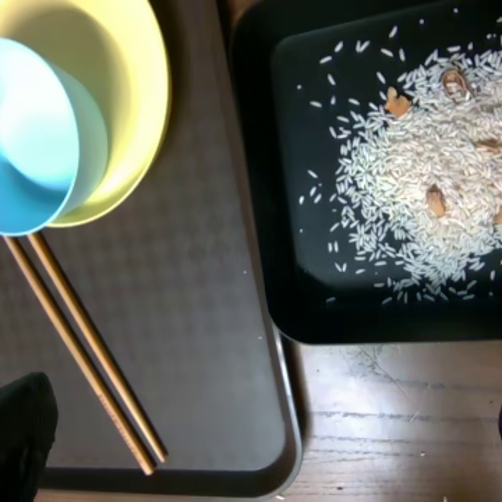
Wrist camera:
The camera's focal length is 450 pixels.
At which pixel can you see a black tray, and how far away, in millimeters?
(290, 279), 290 mm
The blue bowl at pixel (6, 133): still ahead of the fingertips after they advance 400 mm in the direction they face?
No.
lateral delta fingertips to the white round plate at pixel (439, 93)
Not in view.
